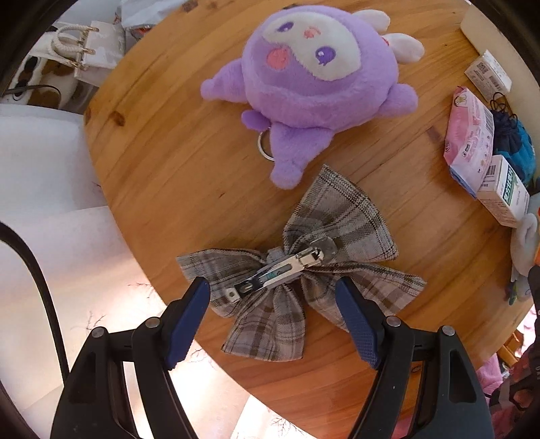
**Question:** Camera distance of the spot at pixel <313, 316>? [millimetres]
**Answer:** It's about 150 millimetres away.

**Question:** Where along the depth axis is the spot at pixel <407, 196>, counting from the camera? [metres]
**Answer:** 0.132 metres, roughly.

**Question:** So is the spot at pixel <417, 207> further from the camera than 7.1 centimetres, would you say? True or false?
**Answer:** true

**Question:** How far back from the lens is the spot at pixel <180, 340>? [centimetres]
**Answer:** I'd say 6.8 centimetres.

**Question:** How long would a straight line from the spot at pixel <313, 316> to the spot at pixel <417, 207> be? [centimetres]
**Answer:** roughly 11.8 centimetres

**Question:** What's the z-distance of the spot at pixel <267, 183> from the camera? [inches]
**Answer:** It's roughly 5.8 inches from the lens.

